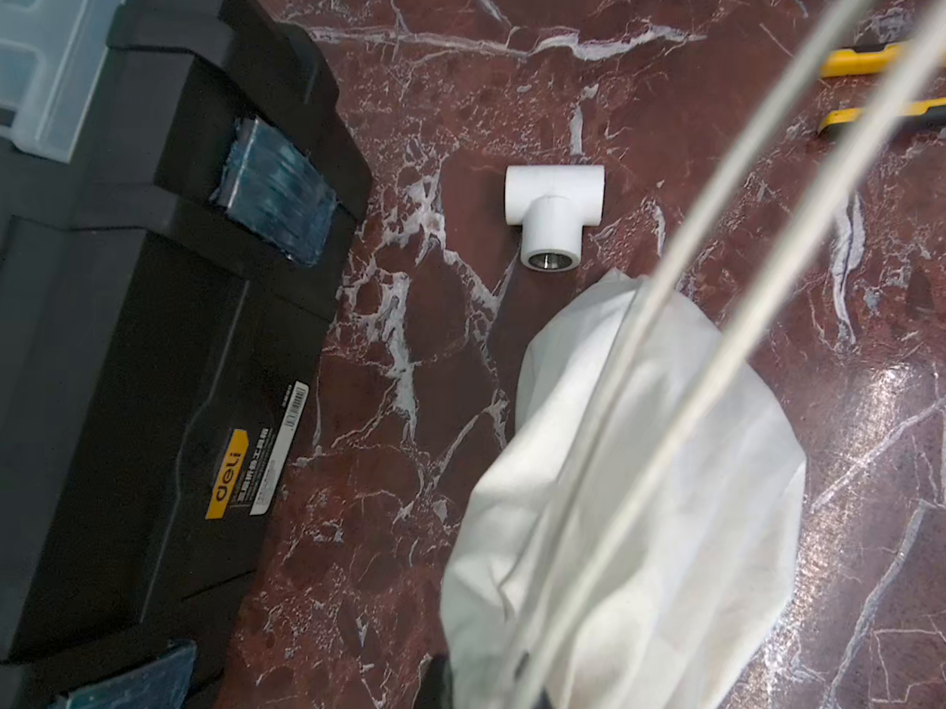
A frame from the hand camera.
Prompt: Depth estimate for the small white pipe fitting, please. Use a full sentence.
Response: From the lens, the small white pipe fitting is about 31.5 cm away.

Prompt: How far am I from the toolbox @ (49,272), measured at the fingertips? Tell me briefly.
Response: Distance from the fingertips to the toolbox: 21.5 cm.

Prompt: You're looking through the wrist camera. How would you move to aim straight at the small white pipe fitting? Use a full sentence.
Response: Depth aside, aligning with the small white pipe fitting needs a move of 4.6 cm right and 4.5 cm up.

